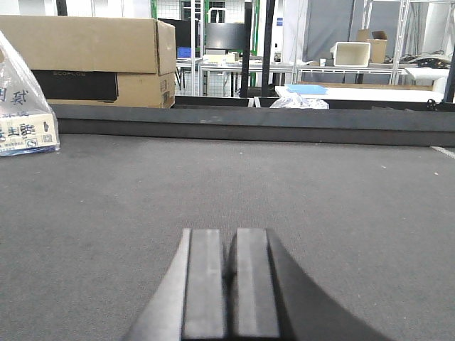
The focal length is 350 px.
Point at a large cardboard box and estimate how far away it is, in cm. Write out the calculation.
Location: (86, 60)
Edges: (85, 104), (88, 17)
Apparent span = √((88 − 85)² + (104 − 17)²) = 87 px
Actual span ≈ 21.3 cm
Distance from the camera = focal length × actual span / apparent span = 350 × 21.3 / 87 = 85.7 cm
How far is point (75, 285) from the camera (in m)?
0.362
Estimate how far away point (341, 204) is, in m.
0.555
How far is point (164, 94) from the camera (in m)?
0.982
